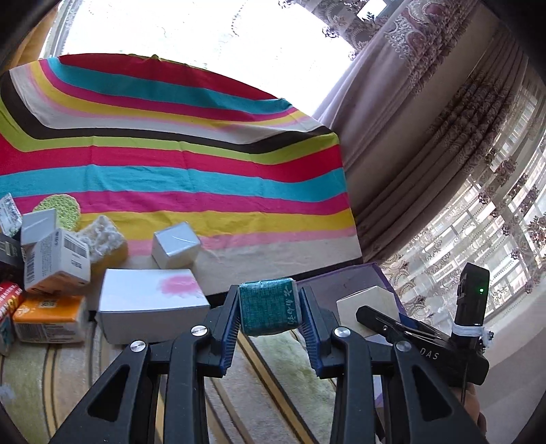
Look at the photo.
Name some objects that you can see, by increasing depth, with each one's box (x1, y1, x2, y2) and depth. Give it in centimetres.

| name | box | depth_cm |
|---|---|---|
| white box | [97, 269, 210, 345] | 12.9 |
| white box | [152, 222, 201, 269] | 19.8 |
| striped cloth | [0, 54, 360, 294] | 33.5 |

